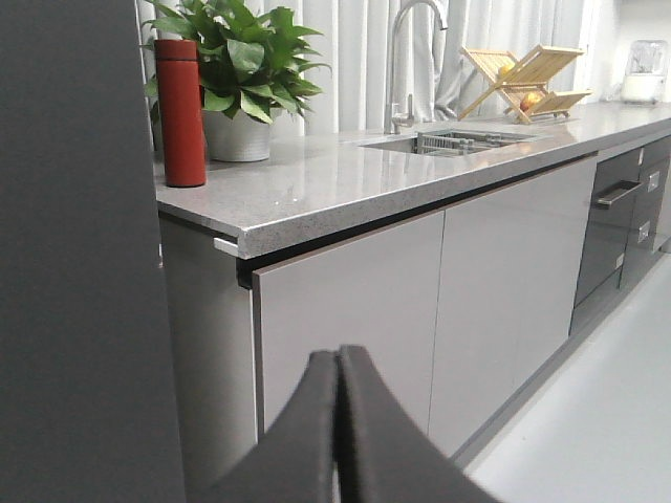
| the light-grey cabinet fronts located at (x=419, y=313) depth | 1027 millimetres |
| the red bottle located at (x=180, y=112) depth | 831 millimetres |
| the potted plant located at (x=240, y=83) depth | 1009 millimetres |
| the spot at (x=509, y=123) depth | 2019 millimetres |
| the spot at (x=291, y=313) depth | 752 millimetres |
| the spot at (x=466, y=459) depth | 1392 millimetres |
